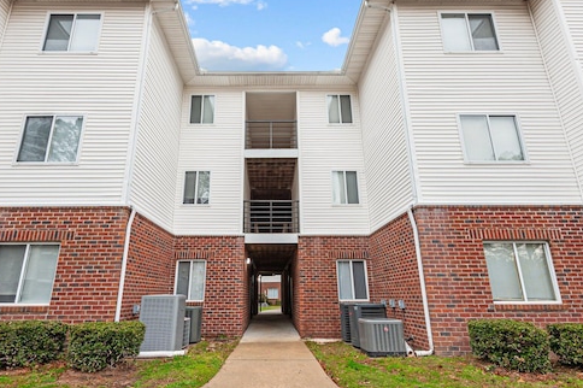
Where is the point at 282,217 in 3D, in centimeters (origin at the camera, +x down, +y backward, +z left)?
(97, -1289, 43)

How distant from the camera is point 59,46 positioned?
341 inches

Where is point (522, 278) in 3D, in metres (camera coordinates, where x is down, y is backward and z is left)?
(2.02, -7.85, -5.48)

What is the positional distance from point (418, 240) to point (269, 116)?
9955 millimetres

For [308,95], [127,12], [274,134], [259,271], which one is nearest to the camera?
[127,12]

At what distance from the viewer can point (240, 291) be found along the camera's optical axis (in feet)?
35.1

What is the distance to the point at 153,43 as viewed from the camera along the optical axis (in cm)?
944

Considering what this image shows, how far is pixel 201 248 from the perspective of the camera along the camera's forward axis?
35.9ft

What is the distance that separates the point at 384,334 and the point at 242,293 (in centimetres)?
506

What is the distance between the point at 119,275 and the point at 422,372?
22.2ft

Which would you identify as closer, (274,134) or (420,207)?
(420,207)

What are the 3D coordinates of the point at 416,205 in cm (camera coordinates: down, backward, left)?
(28, -803, -311)

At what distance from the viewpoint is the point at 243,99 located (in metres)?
12.7

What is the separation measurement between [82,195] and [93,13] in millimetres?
5881

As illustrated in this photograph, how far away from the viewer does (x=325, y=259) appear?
36.5 feet

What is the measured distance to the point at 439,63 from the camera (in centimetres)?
929

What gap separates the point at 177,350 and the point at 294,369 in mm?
3106

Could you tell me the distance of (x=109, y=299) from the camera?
274 inches

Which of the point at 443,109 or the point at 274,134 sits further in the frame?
the point at 274,134

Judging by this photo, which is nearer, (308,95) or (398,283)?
(398,283)

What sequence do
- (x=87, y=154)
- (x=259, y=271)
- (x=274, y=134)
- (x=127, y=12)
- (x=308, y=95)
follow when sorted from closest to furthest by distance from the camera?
(x=87, y=154)
(x=127, y=12)
(x=308, y=95)
(x=274, y=134)
(x=259, y=271)

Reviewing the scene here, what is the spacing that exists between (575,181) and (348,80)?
26.2 ft

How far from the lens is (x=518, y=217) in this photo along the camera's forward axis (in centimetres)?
811
